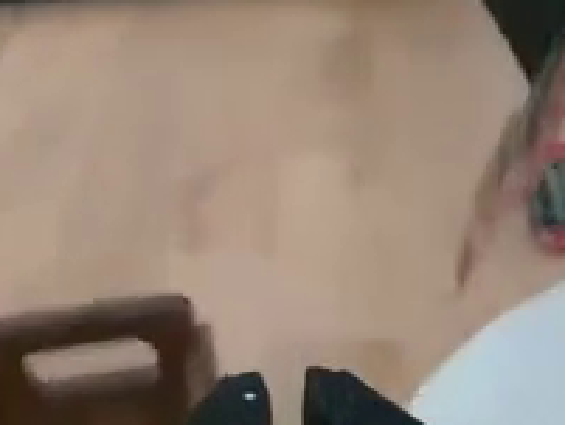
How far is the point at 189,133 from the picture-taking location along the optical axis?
0.444 meters

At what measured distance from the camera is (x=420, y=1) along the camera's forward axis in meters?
0.522

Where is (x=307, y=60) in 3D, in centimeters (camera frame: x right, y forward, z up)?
(1.2, 48.6, 8.0)

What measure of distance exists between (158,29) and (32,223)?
16.7 cm

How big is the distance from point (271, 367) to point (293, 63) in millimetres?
204

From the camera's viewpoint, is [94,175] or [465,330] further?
[94,175]

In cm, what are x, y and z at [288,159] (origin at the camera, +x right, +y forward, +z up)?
(0.1, 42.3, 2.4)

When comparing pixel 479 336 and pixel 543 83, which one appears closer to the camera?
pixel 543 83

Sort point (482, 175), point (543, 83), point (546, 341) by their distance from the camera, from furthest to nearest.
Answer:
1. point (482, 175)
2. point (546, 341)
3. point (543, 83)

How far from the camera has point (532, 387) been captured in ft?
1.041

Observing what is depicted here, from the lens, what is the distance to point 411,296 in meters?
0.354

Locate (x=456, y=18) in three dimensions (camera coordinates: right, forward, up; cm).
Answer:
(9.2, 50.6, 10.5)

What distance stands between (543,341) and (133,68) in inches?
10.51

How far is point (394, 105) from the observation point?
0.450 metres

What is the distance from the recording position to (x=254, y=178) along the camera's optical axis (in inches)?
16.31

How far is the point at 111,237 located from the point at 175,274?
0.039 m

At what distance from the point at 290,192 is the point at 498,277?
0.098m

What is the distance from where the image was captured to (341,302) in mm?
355

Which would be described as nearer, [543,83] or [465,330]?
[543,83]

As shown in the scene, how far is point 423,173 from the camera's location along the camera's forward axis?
40.9 centimetres

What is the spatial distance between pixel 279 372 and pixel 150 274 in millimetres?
75

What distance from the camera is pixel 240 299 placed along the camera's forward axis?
0.359m

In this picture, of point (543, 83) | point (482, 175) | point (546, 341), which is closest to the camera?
point (543, 83)
